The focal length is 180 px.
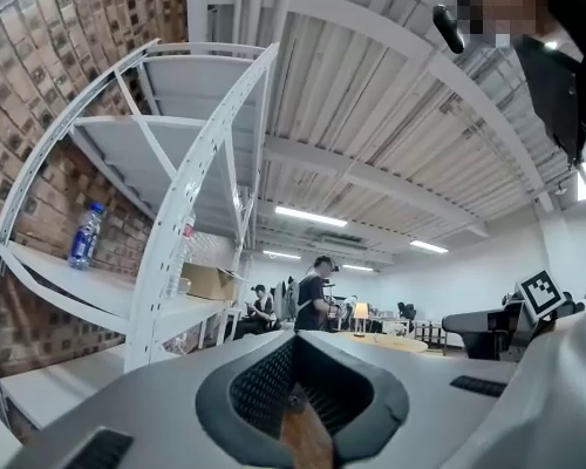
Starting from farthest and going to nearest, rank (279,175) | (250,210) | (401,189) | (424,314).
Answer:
1. (424,314)
2. (279,175)
3. (401,189)
4. (250,210)

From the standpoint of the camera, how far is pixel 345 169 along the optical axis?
220.9 cm

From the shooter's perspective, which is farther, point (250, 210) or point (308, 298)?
point (308, 298)

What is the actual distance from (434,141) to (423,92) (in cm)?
70.6

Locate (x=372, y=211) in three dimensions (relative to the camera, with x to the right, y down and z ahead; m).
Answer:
(1.667, -0.489, 3.517)

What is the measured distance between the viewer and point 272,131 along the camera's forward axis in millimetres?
2082

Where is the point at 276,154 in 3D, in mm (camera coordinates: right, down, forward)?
(-210, -981, 2048)

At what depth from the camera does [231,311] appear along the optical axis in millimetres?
2675

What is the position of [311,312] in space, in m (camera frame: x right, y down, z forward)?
(0.174, 0.761, 1.626)

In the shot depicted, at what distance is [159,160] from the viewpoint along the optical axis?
264mm

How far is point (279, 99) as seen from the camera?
1.638m

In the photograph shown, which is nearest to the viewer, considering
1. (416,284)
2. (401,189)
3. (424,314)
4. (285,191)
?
(401,189)

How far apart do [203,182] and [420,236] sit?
5220 millimetres

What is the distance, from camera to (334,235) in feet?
15.915

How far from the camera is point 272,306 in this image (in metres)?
3.152

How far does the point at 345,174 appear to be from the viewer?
214.0 cm

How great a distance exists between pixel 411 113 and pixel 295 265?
14.532 feet

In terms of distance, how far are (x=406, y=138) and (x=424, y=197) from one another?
121.5 centimetres

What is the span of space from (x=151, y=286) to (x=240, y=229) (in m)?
0.779

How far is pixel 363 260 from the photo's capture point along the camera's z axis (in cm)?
503.6

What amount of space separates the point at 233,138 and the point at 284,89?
117.9 centimetres

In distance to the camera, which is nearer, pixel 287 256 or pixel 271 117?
pixel 271 117

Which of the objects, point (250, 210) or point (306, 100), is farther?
point (306, 100)
